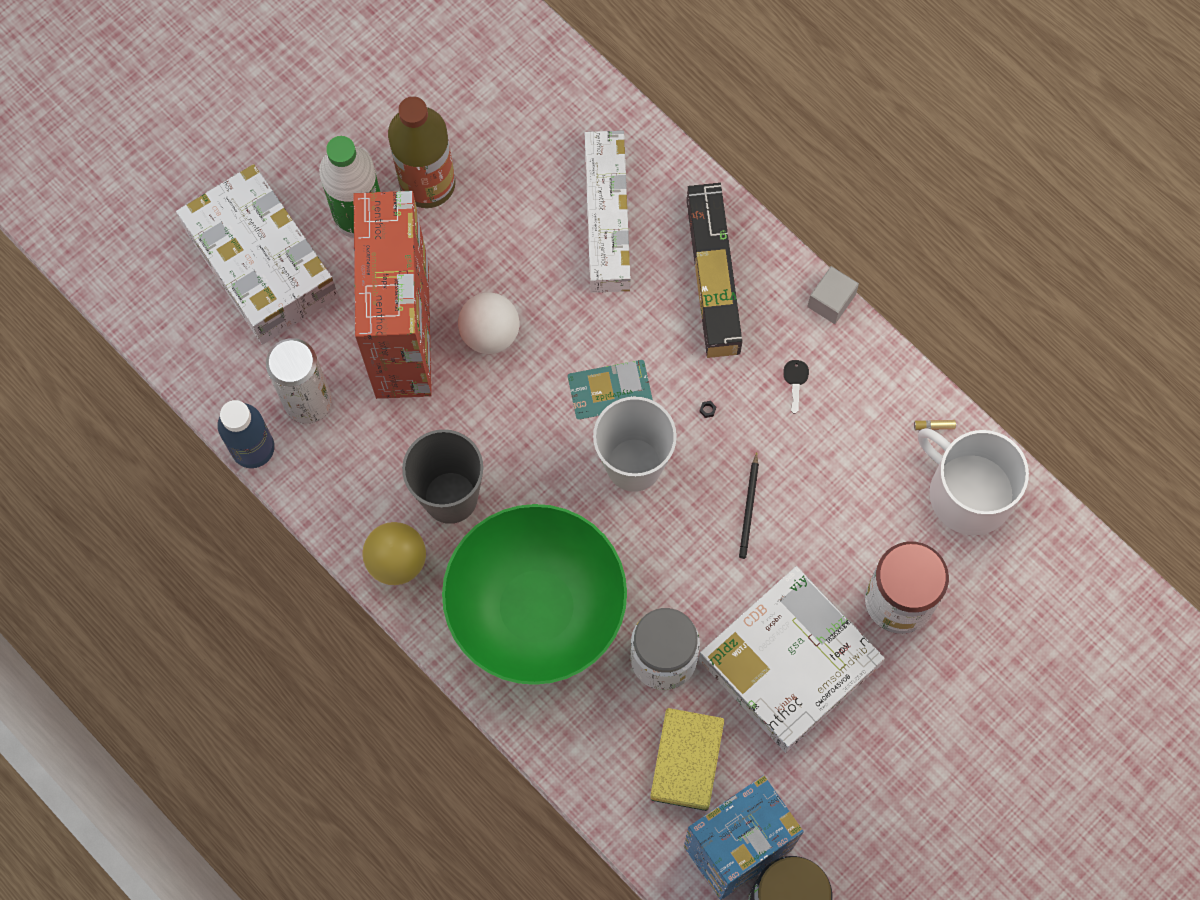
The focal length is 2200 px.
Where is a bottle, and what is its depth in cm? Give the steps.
Location: (346, 179)
Edge pixels: (325, 193), (376, 177)
Span in the image = sqrt((376 - 325)^2 + (193 - 177)^2) = 53 px
Physical span: about 5.7 cm
Distance from the camera = focal length * physical span / span in the image = 2200 * 5.7 / 53 = 236.6 cm
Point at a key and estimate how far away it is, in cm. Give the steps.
Location: (795, 379)
Edge pixels: (796, 360), (796, 412)
Span in the image = 412 - 360 = 52 px
Physical span: about 5.8 cm
Distance from the camera = focal length * physical span / span in the image = 2200 * 5.8 / 52 = 245.4 cm
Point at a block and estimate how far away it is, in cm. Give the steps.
Location: (833, 295)
Edge pixels: (820, 314), (845, 275)
Span in the image = sqrt((845 - 820)^2 + (314 - 275)^2) = 46 px
Physical span: about 5.0 cm
Distance from the camera = focal length * physical span / span in the image = 2200 * 5.0 / 46 = 239.1 cm
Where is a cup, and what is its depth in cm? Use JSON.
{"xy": [634, 442], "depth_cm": 237.6}
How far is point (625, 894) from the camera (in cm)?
299.1
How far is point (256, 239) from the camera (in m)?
2.386
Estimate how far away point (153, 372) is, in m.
2.408
